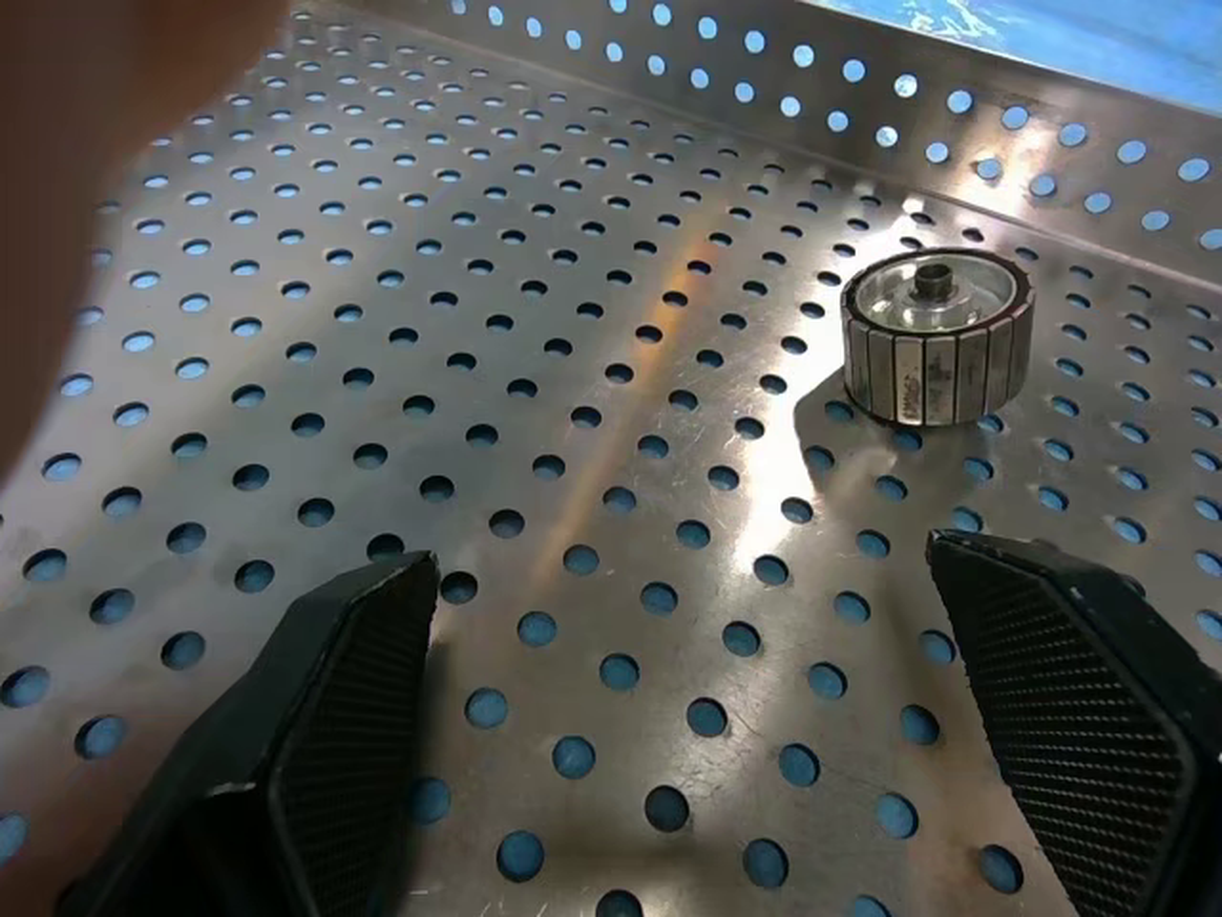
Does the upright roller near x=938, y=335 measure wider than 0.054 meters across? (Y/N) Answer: N
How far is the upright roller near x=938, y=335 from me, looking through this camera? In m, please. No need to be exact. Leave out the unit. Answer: 0.14
